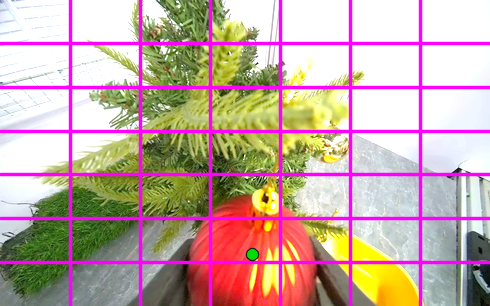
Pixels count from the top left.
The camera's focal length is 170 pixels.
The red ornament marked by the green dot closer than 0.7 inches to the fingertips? nope
